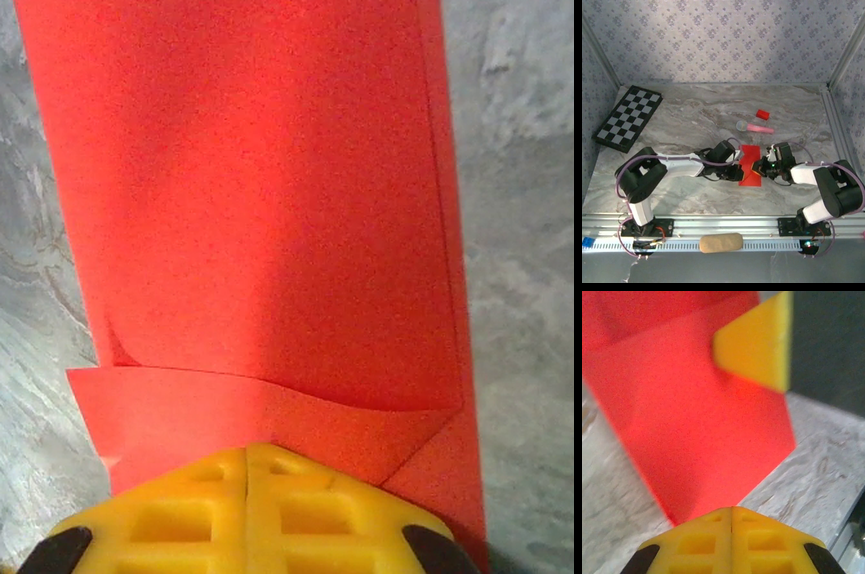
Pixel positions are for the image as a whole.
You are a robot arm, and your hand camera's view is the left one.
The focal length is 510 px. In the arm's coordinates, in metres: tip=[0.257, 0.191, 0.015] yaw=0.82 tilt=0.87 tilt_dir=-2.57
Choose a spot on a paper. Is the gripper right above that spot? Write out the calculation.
Paper: at (252, 203)
Going straight down, the gripper lands at: (259, 464)
Offset right in the picture ≈ 0.002 m
Offset up in the picture ≈ 0.049 m
Picture right, in the arm's axes = (cos(yaw), sin(yaw)) = (cos(0.82), sin(0.82)) = (0.682, 0.731)
Picture up, in the arm's axes = (-sin(yaw), cos(yaw)) = (-0.731, 0.682)
Move = offset right × picture right + offset up × picture up = 0.002 × (0.682, 0.731) + 0.049 × (-0.731, 0.682) = (-0.034, 0.035) m
New position = tip + move = (0.257, 0.191) + (-0.034, 0.035) = (0.223, 0.226) m
Distance to move = √((-0.034)² + 0.035²) = 0.049 m
Lined up (within 0.02 m)? 0.049 ≥ 0.02, so no
